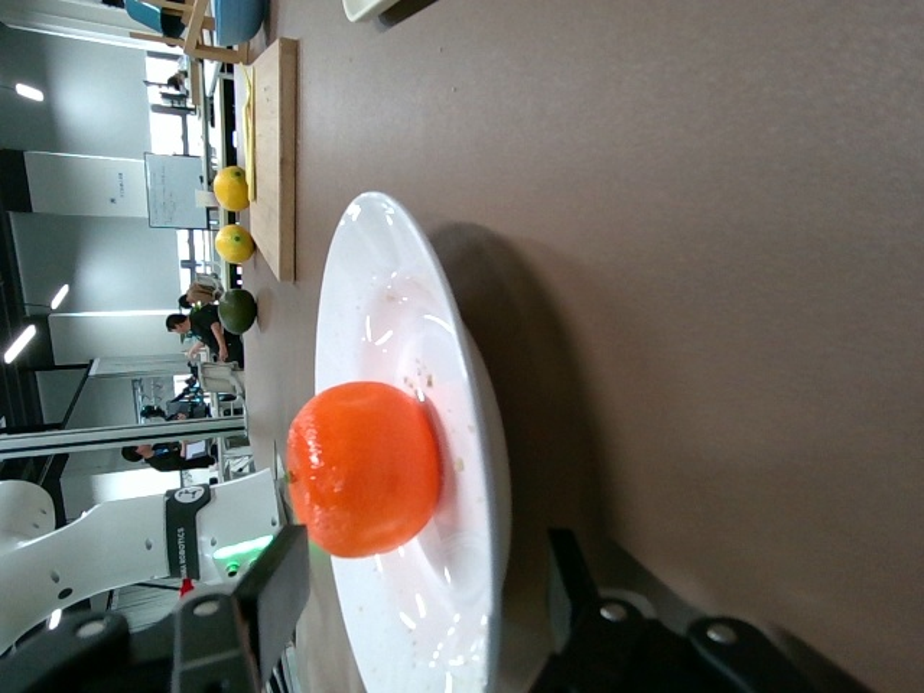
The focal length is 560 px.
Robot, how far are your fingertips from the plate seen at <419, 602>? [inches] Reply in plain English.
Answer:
It measures 3.6 inches.
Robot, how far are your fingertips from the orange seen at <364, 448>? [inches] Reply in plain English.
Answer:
It measures 2.3 inches.
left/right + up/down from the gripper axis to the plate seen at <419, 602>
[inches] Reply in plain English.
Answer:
Go 0.3 inches to the left and 2.3 inches down.
